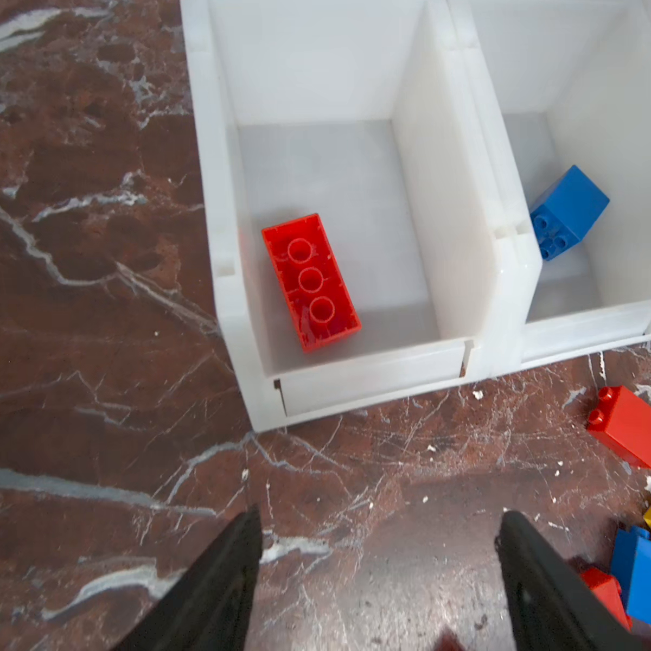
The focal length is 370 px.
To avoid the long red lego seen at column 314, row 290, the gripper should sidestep right.
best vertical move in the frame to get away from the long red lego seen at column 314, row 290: down
